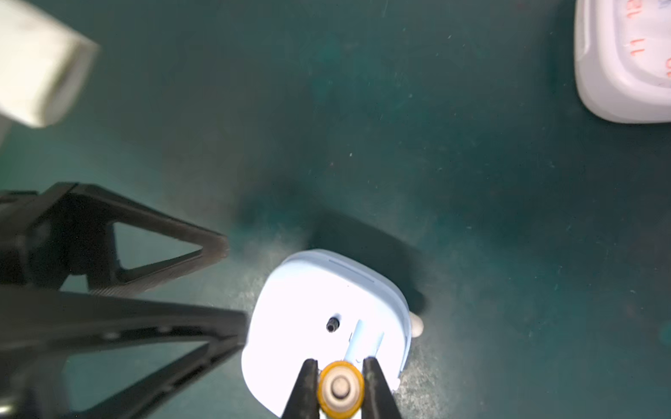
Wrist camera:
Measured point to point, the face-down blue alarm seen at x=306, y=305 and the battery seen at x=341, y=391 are 8.9 cm apart.
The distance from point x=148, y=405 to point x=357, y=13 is 23.1 cm.
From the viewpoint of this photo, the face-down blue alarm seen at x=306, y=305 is 16.7 cm away.
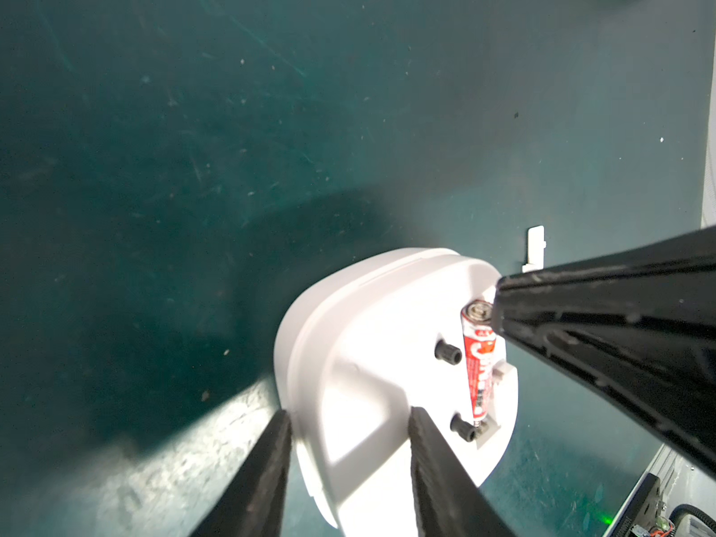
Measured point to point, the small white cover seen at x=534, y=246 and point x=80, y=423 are 21.9 cm apart.
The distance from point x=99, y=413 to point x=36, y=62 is 8.3 cm.
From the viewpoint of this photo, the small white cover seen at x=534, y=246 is 18.8 cm away.
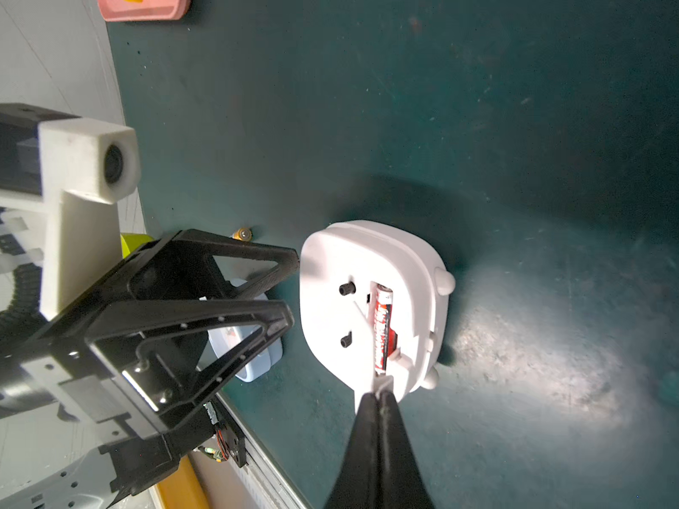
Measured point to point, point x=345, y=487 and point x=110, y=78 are 67.9 cm apart.
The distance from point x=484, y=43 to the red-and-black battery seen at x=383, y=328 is 13.8 cm.
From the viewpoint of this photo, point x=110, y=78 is 52.1 cm away.
